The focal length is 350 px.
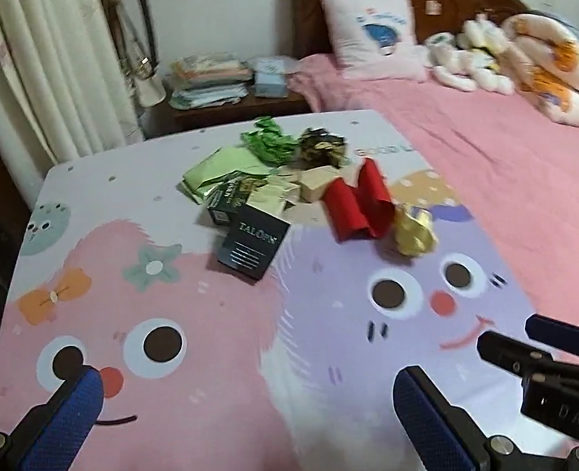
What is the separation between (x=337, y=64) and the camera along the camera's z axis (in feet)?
3.784

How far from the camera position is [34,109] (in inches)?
18.99

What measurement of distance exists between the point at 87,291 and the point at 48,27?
49.9cm

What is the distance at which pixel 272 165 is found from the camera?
0.527m

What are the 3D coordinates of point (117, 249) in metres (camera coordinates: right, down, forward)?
(-0.218, 0.015, 0.407)

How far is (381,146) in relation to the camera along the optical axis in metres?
0.577

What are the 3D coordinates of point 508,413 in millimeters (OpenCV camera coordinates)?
(232, 170, 271)

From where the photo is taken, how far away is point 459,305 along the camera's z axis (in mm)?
360

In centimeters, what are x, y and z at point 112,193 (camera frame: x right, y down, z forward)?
(-26.9, -7.0, 48.6)

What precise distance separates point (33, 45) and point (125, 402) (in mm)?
580

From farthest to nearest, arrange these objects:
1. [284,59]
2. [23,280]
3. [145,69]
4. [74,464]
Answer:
[284,59]
[145,69]
[23,280]
[74,464]

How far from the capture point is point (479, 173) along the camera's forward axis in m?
0.777

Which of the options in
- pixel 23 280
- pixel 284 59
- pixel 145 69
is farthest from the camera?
pixel 284 59

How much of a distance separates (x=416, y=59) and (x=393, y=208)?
1086 mm

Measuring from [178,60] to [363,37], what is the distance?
2.301 ft

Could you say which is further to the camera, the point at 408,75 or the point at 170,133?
the point at 170,133

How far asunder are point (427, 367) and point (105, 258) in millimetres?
394

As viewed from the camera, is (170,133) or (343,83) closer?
(343,83)

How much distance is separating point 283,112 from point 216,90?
23.4cm

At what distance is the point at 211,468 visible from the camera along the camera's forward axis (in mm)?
241

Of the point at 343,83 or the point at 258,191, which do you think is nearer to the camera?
the point at 258,191

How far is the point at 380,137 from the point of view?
59.8 centimetres

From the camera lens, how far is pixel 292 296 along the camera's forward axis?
36.6 cm
